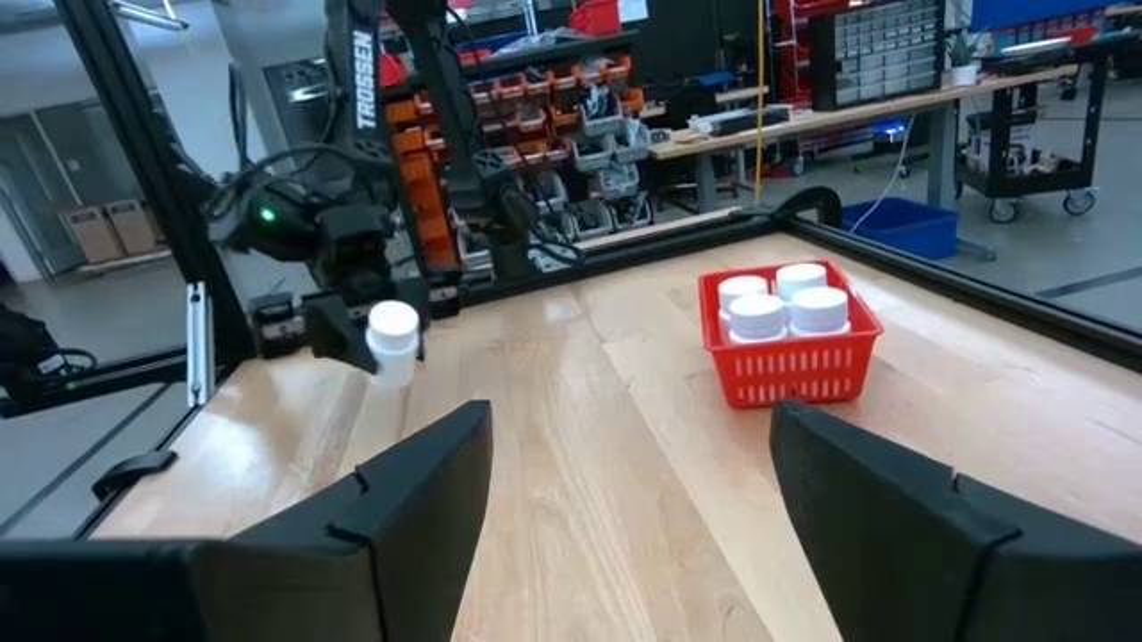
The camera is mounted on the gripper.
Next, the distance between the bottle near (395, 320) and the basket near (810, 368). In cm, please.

30.7 centimetres

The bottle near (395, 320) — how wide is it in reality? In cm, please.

3.9 centimetres

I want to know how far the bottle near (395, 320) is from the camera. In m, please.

0.447 metres

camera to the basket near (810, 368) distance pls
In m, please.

0.389 metres

